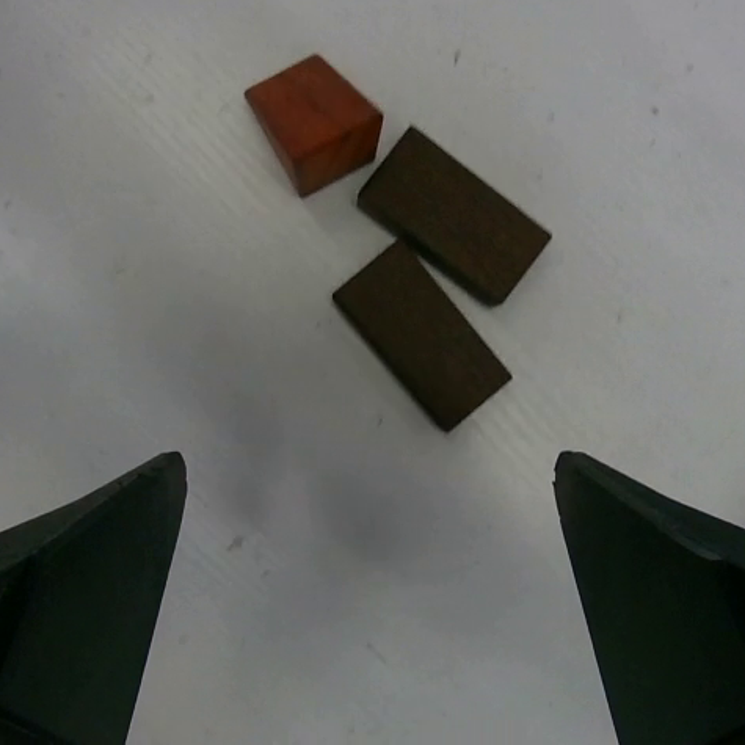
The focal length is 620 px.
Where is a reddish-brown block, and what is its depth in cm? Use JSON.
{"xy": [320, 124], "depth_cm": 17.8}
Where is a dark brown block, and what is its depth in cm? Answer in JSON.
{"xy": [421, 195], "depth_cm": 20.0}
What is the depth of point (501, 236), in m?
0.202
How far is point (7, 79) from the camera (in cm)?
19.7
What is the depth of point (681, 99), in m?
0.212
